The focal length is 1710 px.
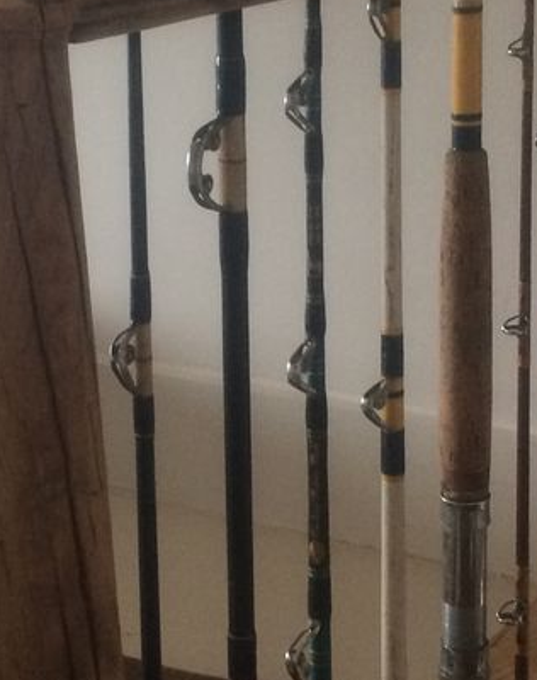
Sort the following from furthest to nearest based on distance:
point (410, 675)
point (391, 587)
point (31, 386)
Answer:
point (410, 675) → point (391, 587) → point (31, 386)

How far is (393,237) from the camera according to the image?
126 cm

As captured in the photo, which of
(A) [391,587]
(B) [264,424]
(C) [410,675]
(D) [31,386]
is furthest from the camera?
(B) [264,424]

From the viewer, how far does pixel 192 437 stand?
221cm

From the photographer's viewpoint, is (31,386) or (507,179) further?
(507,179)

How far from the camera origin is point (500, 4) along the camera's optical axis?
1833mm

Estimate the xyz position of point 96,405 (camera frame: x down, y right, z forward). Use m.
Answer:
(0.03, -0.09, 0.89)

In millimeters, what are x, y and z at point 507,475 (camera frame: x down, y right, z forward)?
(156, 277, 1984)

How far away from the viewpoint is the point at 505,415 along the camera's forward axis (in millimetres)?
1988

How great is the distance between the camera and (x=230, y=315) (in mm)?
1077

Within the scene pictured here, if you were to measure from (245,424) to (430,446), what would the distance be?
937mm

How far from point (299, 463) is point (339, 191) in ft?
1.21

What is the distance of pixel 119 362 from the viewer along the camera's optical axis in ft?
3.37

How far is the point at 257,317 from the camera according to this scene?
2096mm

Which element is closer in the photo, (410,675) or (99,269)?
(410,675)

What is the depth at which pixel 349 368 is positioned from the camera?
81.1 inches

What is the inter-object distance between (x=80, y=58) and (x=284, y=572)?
0.69 metres

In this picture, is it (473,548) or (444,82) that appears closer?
(473,548)

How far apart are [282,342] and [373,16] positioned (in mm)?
910

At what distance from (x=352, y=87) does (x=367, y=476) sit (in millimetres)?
477

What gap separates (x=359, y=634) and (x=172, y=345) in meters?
0.50

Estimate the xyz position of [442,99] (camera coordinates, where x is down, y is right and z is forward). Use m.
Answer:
(-0.27, 0.19, 1.89)

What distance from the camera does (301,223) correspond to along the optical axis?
6.56ft
